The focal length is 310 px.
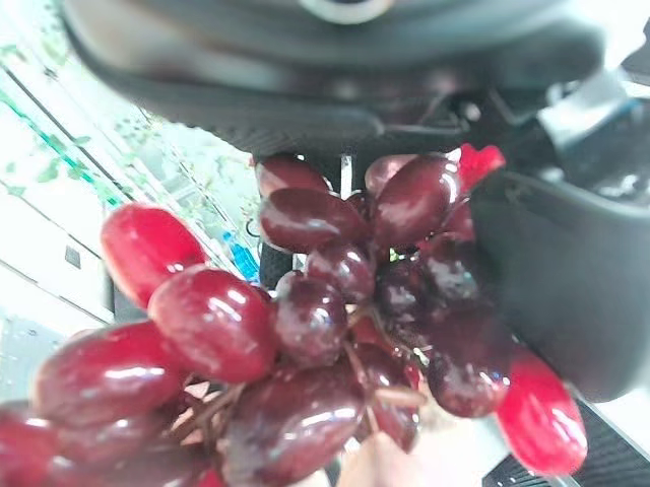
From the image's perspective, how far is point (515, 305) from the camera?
0.223 ft

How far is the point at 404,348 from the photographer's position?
0.086 meters

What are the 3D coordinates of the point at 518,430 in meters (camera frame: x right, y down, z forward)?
(0.038, 0.038, 0.065)

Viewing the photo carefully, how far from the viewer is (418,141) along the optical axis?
2.56 inches

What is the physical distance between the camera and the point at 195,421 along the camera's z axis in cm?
8.1

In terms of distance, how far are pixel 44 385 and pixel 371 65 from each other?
0.313 ft

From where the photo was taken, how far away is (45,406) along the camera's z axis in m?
0.069

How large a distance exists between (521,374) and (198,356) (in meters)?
0.074

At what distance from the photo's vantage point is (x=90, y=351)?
0.236 feet

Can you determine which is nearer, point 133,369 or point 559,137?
point 559,137

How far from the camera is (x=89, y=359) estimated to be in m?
0.071

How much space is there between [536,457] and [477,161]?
77 millimetres

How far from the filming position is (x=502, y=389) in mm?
63

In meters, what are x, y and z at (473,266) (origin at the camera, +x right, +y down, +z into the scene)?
(0.029, 0.003, 0.068)

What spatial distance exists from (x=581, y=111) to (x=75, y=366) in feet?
0.366
